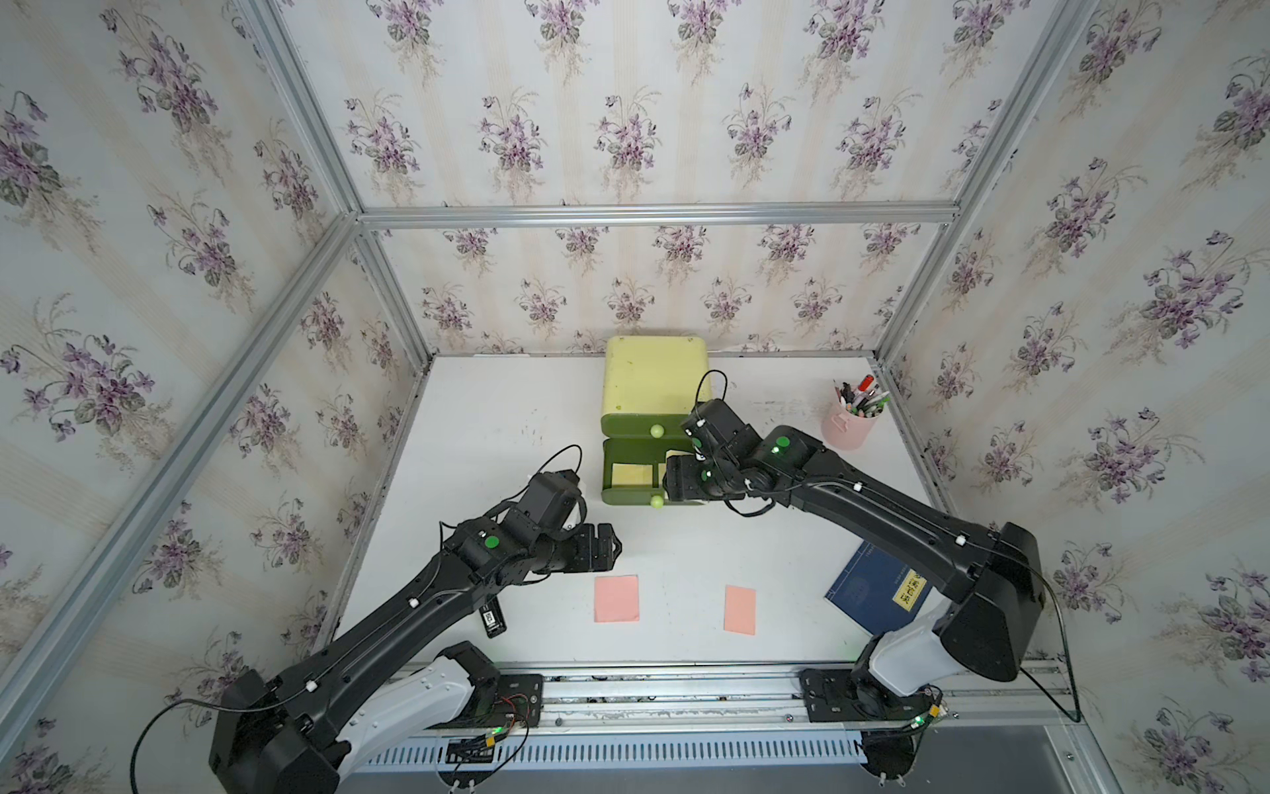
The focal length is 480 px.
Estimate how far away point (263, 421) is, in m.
0.752
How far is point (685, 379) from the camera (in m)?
0.888
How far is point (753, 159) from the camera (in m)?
0.919
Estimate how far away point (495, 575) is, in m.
0.525
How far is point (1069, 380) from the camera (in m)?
0.784
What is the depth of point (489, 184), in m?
0.940
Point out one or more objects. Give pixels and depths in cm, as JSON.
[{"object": "small pink sticky note", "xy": [739, 601], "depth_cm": 85.4}, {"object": "large pink sticky note", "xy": [616, 599], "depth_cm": 84.7}, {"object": "pens in cup", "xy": [866, 399], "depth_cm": 101.5}, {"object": "pink pen holder cup", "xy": [841, 429], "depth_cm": 99.8}, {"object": "dark blue notebook", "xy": [865, 591], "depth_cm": 84.7}]
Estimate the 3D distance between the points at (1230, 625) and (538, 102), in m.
1.209
